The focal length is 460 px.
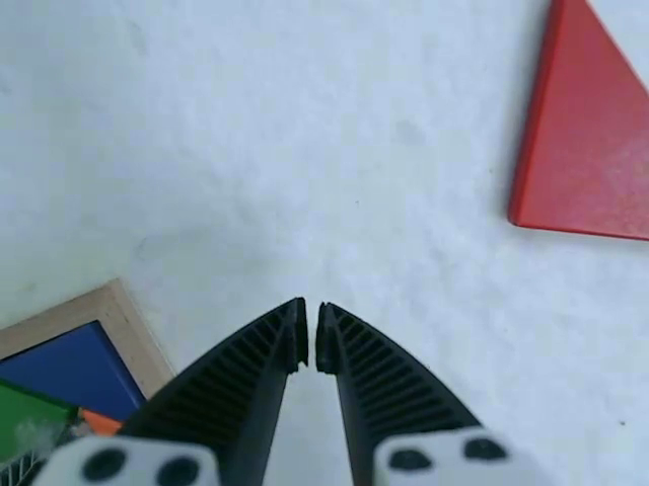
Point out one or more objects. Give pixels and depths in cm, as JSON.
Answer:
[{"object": "white table", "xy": [305, 152], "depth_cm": 14.0}]

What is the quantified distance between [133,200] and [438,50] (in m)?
0.10

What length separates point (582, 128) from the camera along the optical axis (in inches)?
4.85

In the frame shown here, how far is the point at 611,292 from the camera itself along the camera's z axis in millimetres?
140

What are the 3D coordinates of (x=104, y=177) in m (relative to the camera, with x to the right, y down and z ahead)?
(-0.070, -0.019, 0.152)

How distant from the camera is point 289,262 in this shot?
152 millimetres

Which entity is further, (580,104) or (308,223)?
(308,223)

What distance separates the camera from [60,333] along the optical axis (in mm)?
162

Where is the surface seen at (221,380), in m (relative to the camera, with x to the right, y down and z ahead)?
(-0.020, 0.029, 0.093)

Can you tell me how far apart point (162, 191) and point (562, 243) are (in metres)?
0.12

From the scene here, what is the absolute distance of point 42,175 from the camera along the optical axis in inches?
6.09

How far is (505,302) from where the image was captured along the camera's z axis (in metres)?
0.15

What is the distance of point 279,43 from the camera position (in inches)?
5.18

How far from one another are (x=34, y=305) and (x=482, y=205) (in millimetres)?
162

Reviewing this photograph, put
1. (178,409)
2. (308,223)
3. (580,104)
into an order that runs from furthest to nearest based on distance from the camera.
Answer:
(308,223) > (580,104) > (178,409)

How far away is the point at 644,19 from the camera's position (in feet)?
0.39

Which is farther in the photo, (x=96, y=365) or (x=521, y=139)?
(x=96, y=365)

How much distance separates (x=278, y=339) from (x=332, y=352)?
1.5 centimetres
